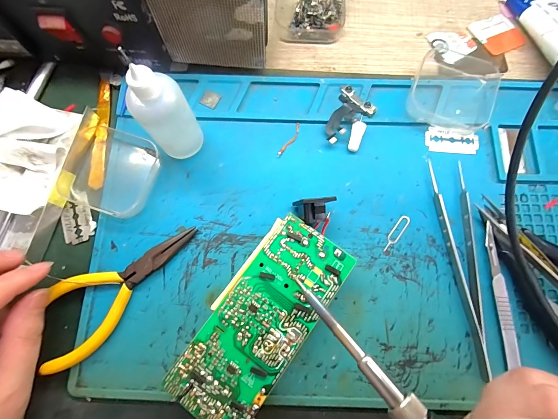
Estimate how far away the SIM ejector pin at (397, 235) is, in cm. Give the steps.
Opposite edges: (407, 216), (383, 252)
True size: about 3.3 cm
Size in pixels = sqrt((407 - 383)^2 + (252 - 216)^2) = 43 px
Focal length: about 290 px
Distance = focal length * true size / size in pixels = 290 * 3.3 / 43 = 22.3 cm
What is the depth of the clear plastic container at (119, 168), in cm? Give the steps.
Opposite edges: (66, 159), (153, 185)
True size: about 7.1 cm
Size in pixels = sqrt((153 - 66)^2 + (185 - 159)^2) = 91 px
Distance = focal length * true size / size in pixels = 290 * 7.1 / 91 = 22.6 cm
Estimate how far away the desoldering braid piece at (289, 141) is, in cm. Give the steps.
Opposite edges: (299, 123), (277, 157)
True size: about 3.3 cm
Size in pixels = sqrt((299 - 277)^2 + (157 - 123)^2) = 40 px
Distance = focal length * true size / size in pixels = 290 * 3.3 / 40 = 23.9 cm
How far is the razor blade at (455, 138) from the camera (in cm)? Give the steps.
Opposite edges: (424, 138), (479, 144)
True size: about 4.5 cm
Size in pixels = sqrt((479 - 424)^2 + (144 - 138)^2) = 55 px
Distance = focal length * true size / size in pixels = 290 * 4.5 / 55 = 23.7 cm
